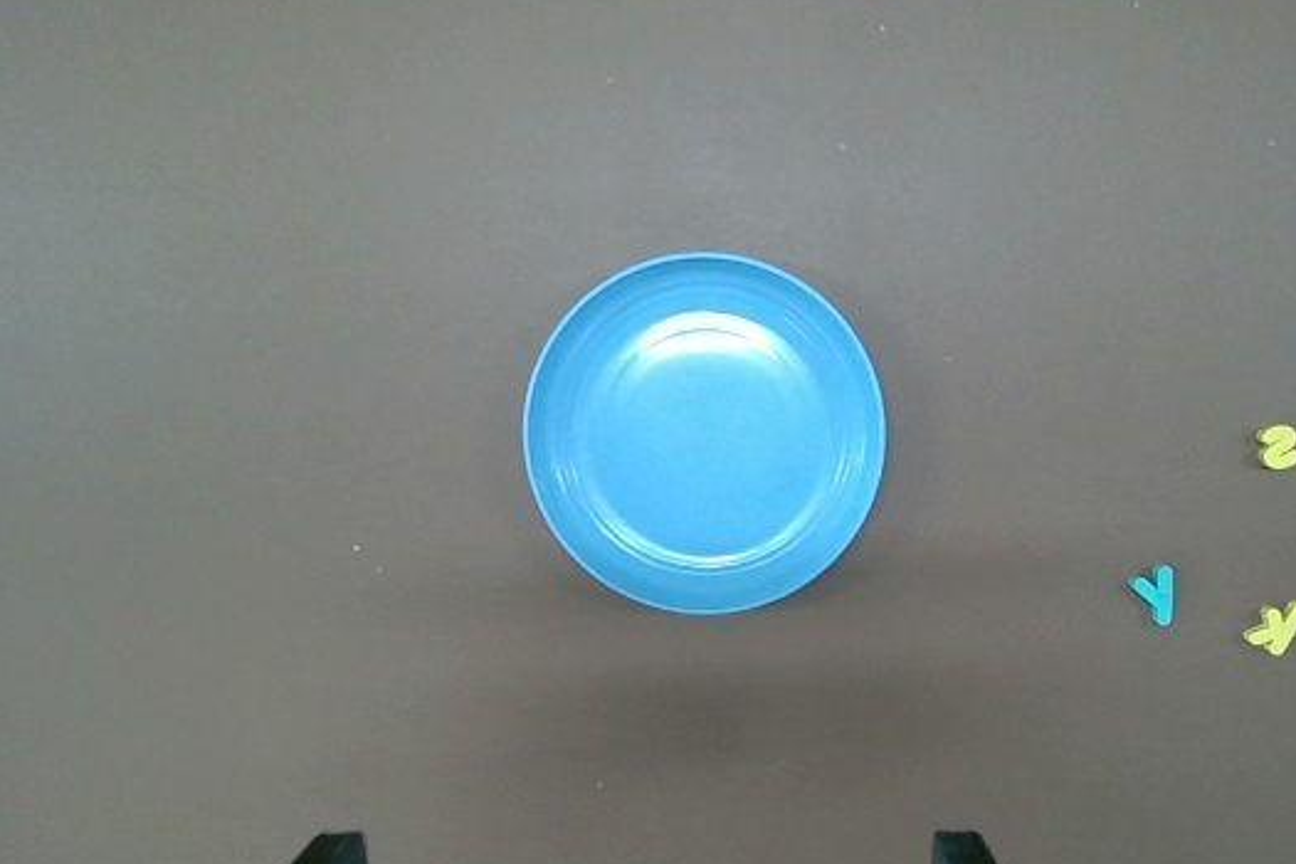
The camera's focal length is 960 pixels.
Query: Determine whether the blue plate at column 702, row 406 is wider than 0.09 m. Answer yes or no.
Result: Yes.
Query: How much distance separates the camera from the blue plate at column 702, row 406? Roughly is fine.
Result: 54 cm.
